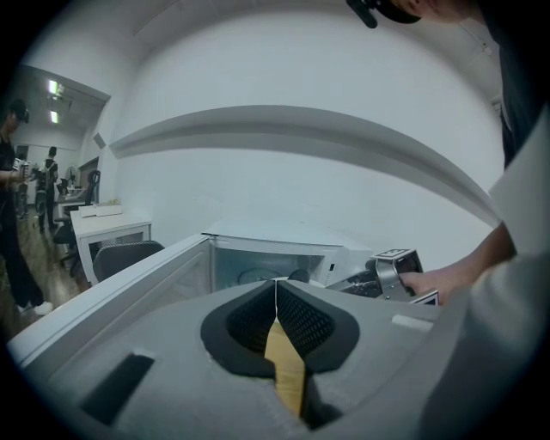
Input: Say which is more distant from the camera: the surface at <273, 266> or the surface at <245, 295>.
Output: The surface at <273, 266> is further.
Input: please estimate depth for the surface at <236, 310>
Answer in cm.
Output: That's 6.3 cm.
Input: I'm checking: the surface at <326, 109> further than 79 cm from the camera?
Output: no
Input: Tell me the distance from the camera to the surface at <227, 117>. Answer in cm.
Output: Estimated at 57.9 cm.
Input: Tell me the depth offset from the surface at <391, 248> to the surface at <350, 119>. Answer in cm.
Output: -15.4 cm, approximately.
